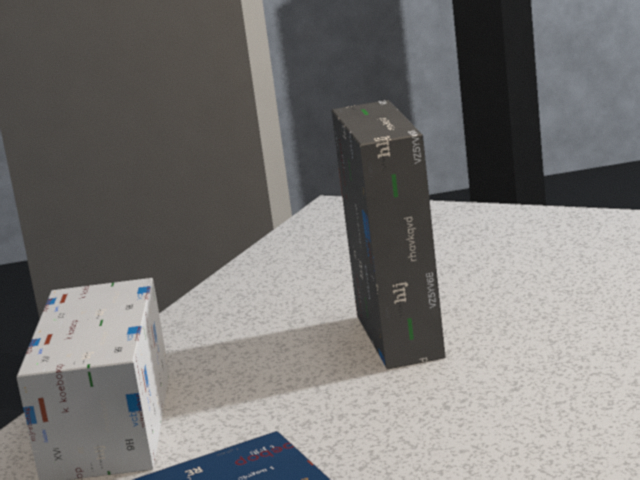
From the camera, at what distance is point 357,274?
1.00 metres

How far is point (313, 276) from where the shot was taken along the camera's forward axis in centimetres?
112.5

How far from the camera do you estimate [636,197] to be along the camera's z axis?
10.955 ft

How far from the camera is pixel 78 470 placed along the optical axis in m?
0.86

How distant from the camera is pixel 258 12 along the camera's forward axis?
76.99 inches

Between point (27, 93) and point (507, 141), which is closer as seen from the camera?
point (27, 93)

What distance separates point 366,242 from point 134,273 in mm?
1279

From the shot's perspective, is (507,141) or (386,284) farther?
(507,141)

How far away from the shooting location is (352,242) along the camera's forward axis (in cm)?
99.7

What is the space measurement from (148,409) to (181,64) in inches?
46.60

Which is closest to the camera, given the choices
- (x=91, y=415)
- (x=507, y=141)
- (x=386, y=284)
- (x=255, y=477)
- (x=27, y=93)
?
(x=255, y=477)

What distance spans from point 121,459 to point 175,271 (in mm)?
1288

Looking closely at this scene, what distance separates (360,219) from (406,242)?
4.0cm

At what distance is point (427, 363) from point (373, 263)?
8.1cm

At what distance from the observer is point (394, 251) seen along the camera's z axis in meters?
0.92

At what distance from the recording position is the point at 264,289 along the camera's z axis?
111.2 cm

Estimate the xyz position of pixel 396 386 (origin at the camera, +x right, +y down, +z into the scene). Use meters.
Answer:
(0.050, 0.095, 0.925)

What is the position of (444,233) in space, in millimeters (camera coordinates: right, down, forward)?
(103, -5, 1180)

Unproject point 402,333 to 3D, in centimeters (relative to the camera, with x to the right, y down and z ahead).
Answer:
(5.5, 6.2, 94.2)

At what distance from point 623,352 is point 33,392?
379 mm

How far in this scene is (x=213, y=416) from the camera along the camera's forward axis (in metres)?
0.92

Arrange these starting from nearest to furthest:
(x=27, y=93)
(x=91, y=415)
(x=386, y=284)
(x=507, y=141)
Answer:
(x=91, y=415) → (x=386, y=284) → (x=27, y=93) → (x=507, y=141)
